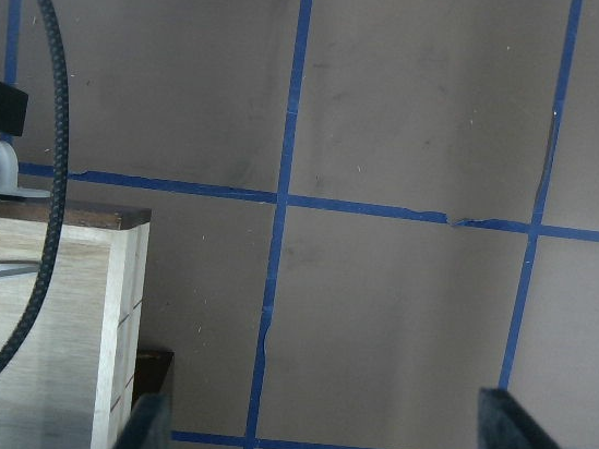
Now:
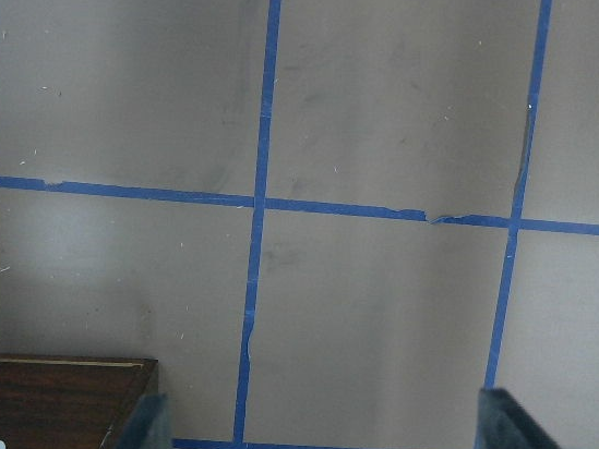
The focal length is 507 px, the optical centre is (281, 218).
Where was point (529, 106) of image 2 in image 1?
[554, 113]
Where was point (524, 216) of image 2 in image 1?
[544, 222]
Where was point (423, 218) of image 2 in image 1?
[444, 220]
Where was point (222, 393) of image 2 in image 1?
[236, 388]
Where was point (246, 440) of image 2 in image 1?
[258, 436]
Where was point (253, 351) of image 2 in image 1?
[269, 347]
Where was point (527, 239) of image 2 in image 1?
[546, 245]
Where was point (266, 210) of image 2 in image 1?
[288, 207]
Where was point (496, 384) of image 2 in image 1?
[510, 388]
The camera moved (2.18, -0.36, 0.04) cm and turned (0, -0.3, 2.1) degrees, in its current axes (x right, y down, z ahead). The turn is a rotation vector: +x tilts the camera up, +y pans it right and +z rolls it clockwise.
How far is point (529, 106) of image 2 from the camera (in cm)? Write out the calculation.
In image 1: (554, 113)
Lens distortion: small
With the camera's turn undone = (554, 113) rotated by (0, 0.3, -2.1) degrees = (553, 103)
Disparity in x = 553 - 529 = 24 px
Pixels from centre = 553 - 281 = 272 px
Depth = (focal length · move right - pixels from centre · move ahead) / disparity = (507 · 2.18 - 272 · 0.04) / 24 = (1105.26 - 10.88) / 24 = 1094.38 / 24 = 45.6 cm
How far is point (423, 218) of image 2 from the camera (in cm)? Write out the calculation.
In image 1: (444, 220)
Lens distortion: small
With the camera's turn undone = (444, 220) rotated by (0, 0.3, -2.1) degrees = (447, 214)
Disparity in x = 447 - 423 = 24 px
Pixels from centre = 447 - 281 = 166 px
Depth = (focal length · move right - pixels from centre · move ahead) / disparity = (507 · 2.18 - 166 · 0.04) / 24 = (1105.26 - 6.64) / 24 = 1098.62 / 24 = 45.8 cm
